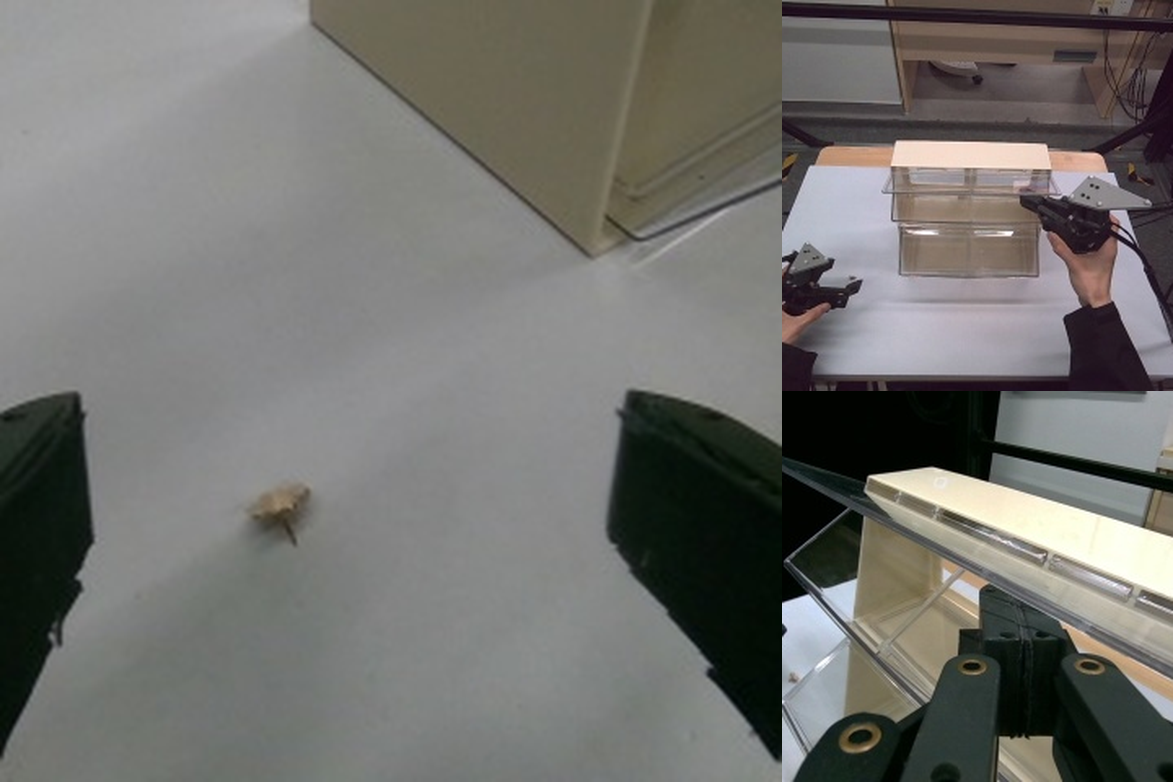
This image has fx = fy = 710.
Under 9 inches from the camera, the tiny tan scrap @ (284, 509)?
=> yep
For this image, determine the depth of the surface at (428, 432). Give it in inches. Reply in plain English.
=> The depth of the surface at (428, 432) is 6.3 inches.
distance camera the surface at (542, 379)
Give it in inches. Reply in plain English.
=> The range from the camera to the surface at (542, 379) is 6.7 inches.
Camera distance of the surface at (255, 382) in inches? Reply in plain English.
=> The distance from the camera to the surface at (255, 382) is 6.3 inches.
For this image, determine the depth of the surface at (617, 649). Give it in inches. Reply in plain English.
=> The surface at (617, 649) is at a depth of 5.5 inches.
Is the surface at (770, 422) at less than 9 inches from the camera?
=> yep
